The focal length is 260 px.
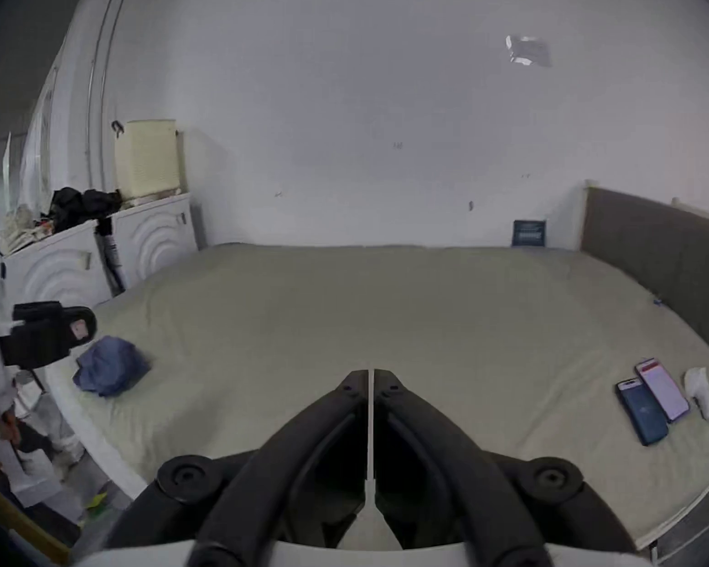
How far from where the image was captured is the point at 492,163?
3.189 feet

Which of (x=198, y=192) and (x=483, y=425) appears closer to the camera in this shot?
(x=483, y=425)

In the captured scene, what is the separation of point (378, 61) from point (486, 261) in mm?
1025

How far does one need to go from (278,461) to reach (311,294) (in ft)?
2.371

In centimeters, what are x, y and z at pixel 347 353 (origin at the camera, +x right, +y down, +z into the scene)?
(-1.5, 14.2, 51.3)

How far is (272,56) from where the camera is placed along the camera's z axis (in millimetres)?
966

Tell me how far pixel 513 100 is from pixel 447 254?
2.599ft

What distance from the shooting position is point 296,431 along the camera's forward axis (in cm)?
6.9

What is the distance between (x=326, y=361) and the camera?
495mm

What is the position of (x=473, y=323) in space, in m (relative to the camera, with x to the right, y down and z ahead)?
(0.273, 0.097, 0.557)

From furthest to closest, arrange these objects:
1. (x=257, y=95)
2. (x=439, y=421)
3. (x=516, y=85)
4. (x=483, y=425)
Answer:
(x=257, y=95) → (x=516, y=85) → (x=483, y=425) → (x=439, y=421)

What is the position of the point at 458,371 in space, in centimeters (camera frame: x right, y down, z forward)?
(18.5, 16.4, 43.2)

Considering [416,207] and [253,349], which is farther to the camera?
[416,207]

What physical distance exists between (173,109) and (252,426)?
6.460 ft

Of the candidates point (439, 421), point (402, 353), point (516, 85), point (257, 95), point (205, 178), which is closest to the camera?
point (439, 421)

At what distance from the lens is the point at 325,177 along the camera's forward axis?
1.192m

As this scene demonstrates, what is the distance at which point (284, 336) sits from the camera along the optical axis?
1.894 ft

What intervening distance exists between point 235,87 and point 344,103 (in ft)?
2.245

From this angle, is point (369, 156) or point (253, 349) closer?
point (253, 349)

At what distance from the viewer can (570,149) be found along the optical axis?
32.26 inches

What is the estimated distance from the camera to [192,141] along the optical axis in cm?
128.9

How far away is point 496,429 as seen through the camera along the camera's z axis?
309 millimetres

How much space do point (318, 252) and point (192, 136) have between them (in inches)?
46.60
